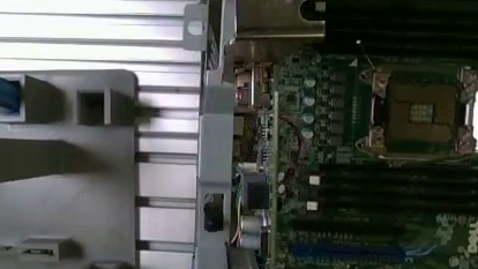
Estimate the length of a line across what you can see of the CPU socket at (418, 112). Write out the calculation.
True span ≈ 7.7 cm
Endpoints: (371, 111), (470, 114)
Span in pixels = √((470 - 371)² + (114 - 111)²) = 99 px
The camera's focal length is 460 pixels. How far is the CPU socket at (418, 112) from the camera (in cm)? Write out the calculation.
Distance = focal length × true span / span in pixels = 460 × 7.7 / 99 = 35.8 cm
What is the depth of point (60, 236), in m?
0.405
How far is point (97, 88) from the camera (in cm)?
39.7
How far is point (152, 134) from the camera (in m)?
0.403
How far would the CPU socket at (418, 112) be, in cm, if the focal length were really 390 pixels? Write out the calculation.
Distance = focal length × true span / span in pixels = 390 × 7.7 / 99 = 30.3 cm
